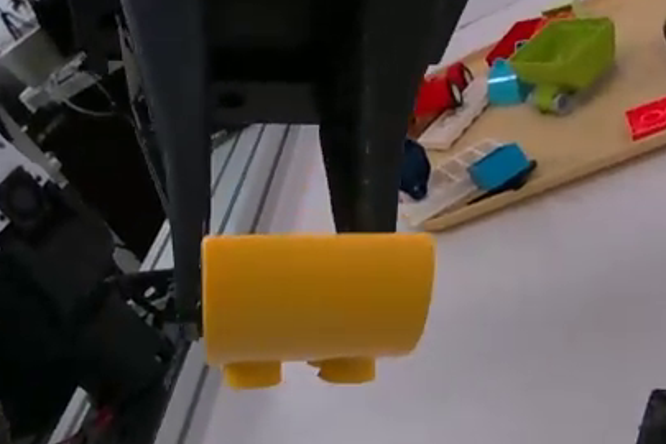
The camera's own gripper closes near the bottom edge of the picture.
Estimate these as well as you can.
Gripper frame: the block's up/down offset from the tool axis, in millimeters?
Up 23 mm
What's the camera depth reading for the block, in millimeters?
About 87 mm
